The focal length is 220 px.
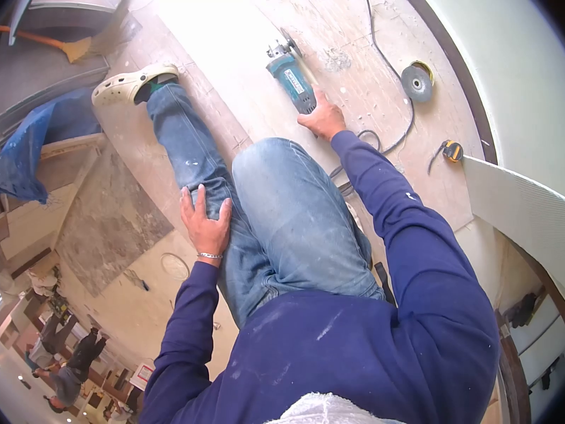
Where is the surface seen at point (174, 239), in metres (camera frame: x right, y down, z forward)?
(-0.432, 0.111, 0.801)

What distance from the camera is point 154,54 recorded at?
0.48 meters

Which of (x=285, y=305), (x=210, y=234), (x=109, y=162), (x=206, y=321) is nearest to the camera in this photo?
(x=285, y=305)

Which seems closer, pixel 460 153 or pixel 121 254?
pixel 460 153

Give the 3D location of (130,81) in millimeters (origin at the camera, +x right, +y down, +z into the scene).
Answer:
(-400, -351, 400)

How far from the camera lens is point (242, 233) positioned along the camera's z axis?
0.45 meters

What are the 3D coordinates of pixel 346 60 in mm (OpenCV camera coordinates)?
(171, -395, 456)

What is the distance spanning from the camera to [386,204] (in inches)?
13.27

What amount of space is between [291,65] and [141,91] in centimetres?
42.0

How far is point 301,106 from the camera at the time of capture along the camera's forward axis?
0.46m

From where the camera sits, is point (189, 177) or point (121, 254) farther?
point (121, 254)

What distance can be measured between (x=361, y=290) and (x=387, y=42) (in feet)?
2.01

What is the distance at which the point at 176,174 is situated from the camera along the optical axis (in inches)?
19.47

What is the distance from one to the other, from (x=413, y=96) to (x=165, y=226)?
3.106 feet

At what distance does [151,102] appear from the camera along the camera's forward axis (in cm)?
44.2

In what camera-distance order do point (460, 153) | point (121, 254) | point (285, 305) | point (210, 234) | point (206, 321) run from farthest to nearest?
point (121, 254)
point (460, 153)
point (210, 234)
point (206, 321)
point (285, 305)

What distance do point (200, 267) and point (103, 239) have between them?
0.97 metres

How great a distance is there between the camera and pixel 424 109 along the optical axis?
1.546 feet

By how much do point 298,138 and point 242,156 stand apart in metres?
0.27

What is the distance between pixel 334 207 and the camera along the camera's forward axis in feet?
1.13

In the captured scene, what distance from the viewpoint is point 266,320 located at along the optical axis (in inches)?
10.82

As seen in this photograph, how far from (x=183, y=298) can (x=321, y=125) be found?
452 mm

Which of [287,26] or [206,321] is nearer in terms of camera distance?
[206,321]
